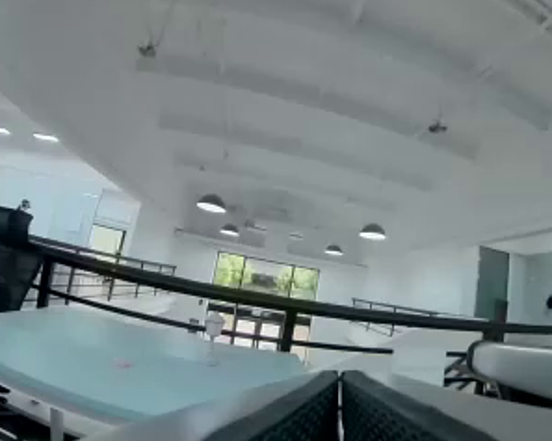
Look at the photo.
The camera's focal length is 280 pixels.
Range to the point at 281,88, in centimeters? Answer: Approximately 379.4 cm.
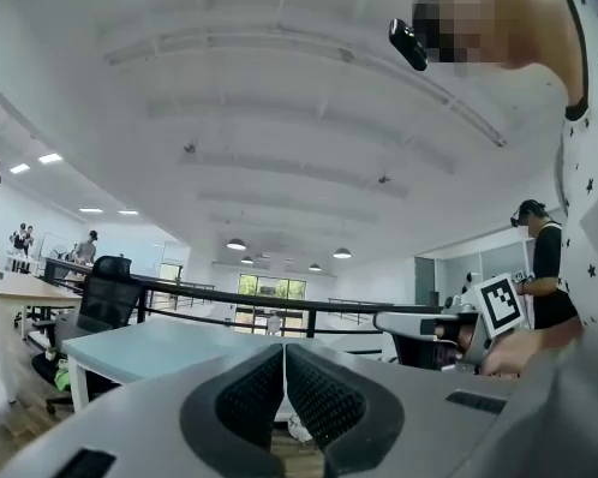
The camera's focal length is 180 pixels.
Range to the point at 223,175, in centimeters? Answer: Approximately 414.4 cm.
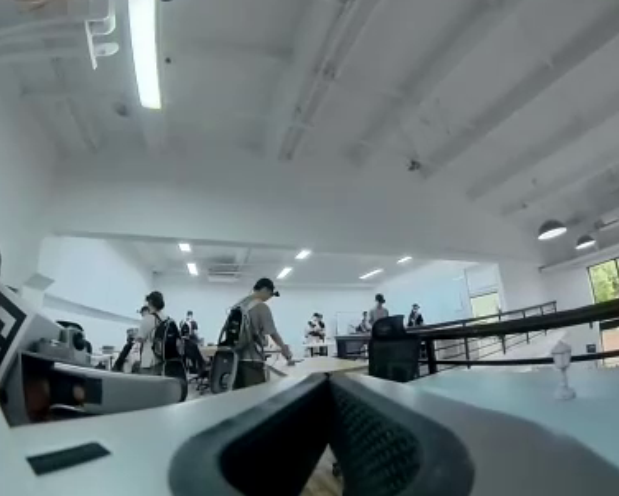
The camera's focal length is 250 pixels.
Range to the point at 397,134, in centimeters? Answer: Approximately 321.8 cm.
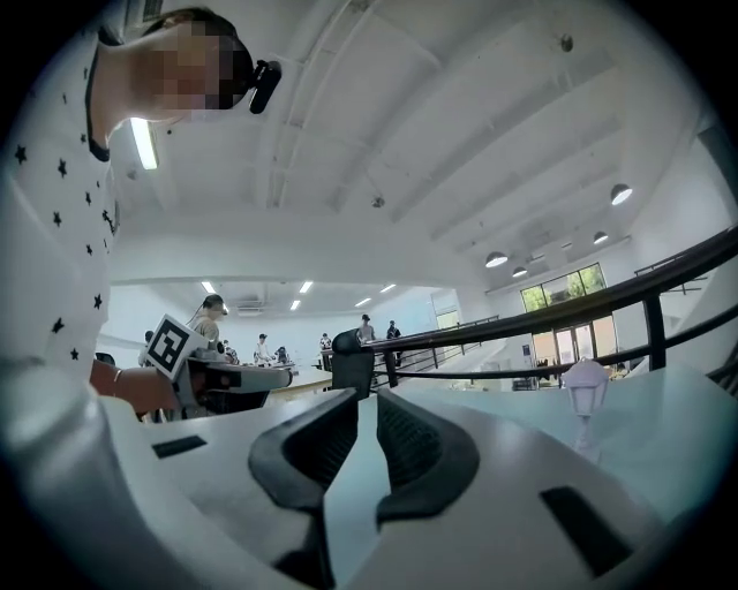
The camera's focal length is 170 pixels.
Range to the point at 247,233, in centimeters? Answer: Approximately 219.1 cm.
